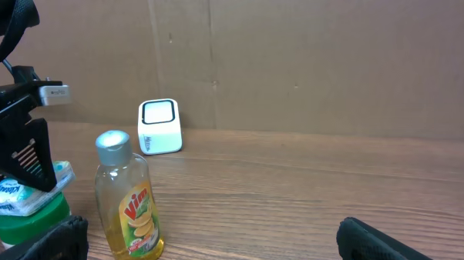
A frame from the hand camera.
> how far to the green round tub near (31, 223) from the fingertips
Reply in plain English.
Around 25.6 cm, I'd say.
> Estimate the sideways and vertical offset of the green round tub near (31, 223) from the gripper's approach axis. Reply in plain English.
It's 19.4 cm left and 11.5 cm down.
